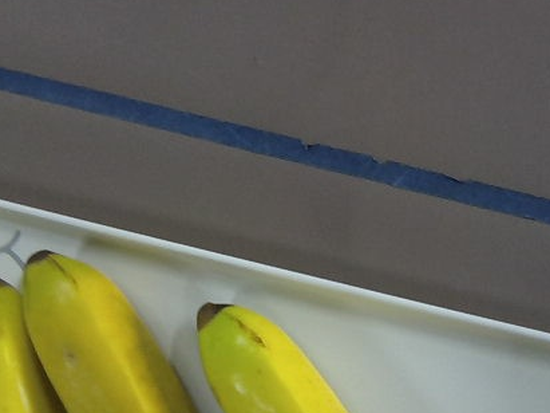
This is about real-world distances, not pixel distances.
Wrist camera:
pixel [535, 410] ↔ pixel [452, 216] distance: 0.08 m.
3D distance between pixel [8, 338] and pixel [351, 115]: 0.16 m.
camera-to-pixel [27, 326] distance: 0.24 m.
